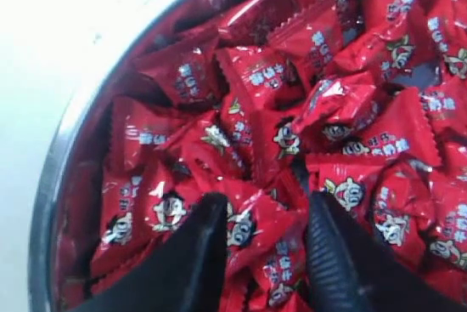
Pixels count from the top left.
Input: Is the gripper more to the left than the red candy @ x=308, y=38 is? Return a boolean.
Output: True
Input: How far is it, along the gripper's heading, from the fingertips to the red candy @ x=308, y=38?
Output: That'd be 5.0 centimetres.
